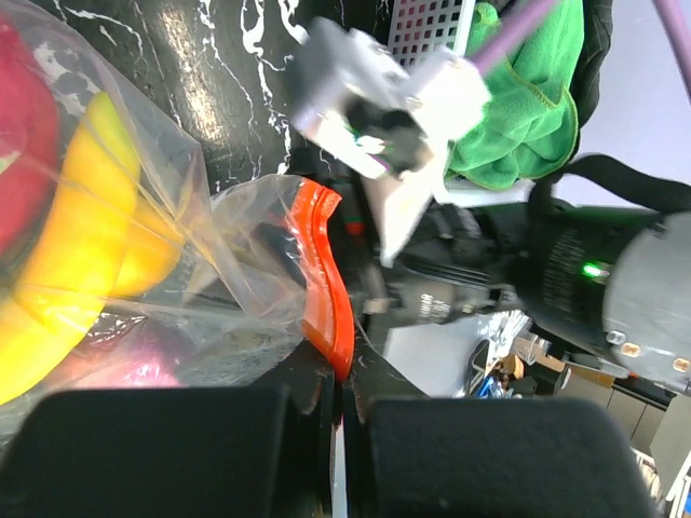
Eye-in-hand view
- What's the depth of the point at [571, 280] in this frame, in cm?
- 16 cm
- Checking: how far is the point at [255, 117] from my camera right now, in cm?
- 32 cm
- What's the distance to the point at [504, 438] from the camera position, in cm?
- 3 cm
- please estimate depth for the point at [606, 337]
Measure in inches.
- 6 in
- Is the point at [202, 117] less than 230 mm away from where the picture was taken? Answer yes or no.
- No
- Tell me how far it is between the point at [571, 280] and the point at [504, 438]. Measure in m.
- 0.15 m
